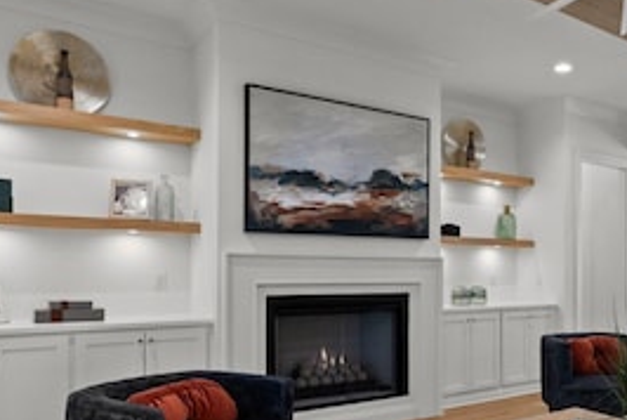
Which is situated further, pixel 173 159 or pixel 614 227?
pixel 614 227

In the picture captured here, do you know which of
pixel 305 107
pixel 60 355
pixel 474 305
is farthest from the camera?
pixel 474 305

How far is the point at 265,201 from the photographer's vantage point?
4.37 meters

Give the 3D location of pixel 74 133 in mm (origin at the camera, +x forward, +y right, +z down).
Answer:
(4515, -1409, -442)

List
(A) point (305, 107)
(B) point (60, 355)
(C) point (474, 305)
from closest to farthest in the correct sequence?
(B) point (60, 355) < (A) point (305, 107) < (C) point (474, 305)

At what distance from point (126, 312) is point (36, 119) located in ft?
4.10

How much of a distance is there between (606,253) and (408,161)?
8.85ft

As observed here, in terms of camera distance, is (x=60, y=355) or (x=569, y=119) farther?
(x=569, y=119)

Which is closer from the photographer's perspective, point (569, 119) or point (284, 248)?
point (284, 248)

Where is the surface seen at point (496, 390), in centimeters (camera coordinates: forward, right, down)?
(529, 161, 160)

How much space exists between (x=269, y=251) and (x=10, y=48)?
1.85 metres

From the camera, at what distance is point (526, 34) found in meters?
4.31

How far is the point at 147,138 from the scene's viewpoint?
15.0 ft

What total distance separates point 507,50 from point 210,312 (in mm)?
2805

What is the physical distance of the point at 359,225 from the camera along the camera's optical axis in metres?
4.64

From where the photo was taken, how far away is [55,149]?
14.6 feet

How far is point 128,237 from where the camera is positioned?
452 cm

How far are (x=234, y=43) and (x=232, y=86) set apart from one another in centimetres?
26

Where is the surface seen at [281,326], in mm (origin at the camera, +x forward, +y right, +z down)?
(4484, -184, 818)

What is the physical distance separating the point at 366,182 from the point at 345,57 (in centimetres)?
88

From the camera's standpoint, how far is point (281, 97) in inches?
175

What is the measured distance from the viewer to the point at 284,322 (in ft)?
14.8

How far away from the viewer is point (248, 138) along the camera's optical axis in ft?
14.3
